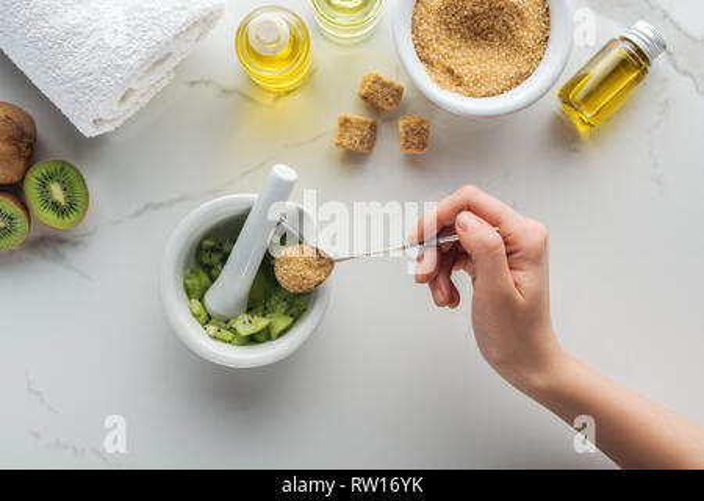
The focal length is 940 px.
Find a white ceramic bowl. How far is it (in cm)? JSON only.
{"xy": [183, 262], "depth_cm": 60.7}
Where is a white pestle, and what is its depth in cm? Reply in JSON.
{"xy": [249, 248], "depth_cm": 58.4}
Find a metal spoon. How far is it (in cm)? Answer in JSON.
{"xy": [380, 251], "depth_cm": 61.6}
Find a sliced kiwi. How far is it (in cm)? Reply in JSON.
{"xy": [57, 193], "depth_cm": 64.8}
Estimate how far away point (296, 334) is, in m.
0.594
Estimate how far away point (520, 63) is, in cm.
62.8
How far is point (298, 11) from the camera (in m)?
0.667
